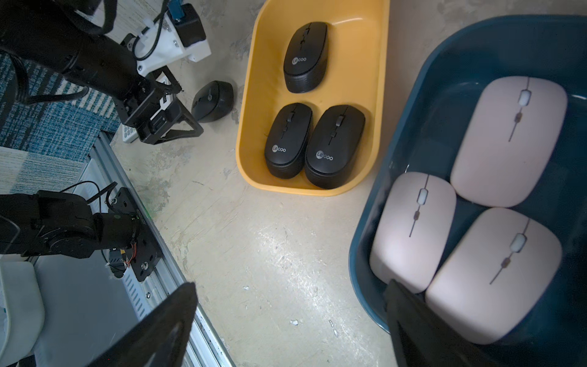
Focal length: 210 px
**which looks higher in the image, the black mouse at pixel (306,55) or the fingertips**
The black mouse at pixel (306,55) is higher in the image.

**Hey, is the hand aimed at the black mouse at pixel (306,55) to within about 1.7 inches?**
No.

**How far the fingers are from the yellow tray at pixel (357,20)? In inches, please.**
12.5 inches from the fingertips.

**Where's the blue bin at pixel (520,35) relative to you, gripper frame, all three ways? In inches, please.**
7.1 inches to the right, 4.4 inches up and 5.2 inches forward in the hand's frame.

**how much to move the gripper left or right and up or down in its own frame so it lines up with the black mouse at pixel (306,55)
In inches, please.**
Aligning the claw with the black mouse at pixel (306,55) in the gripper frame takes 0.8 inches to the right and 4.2 inches up.

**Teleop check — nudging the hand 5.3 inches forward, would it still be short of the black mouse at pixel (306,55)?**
Yes.

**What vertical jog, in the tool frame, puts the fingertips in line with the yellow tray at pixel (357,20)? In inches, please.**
In the end effector's frame, the vertical correction needed to align with the yellow tray at pixel (357,20) is 5.7 inches up.

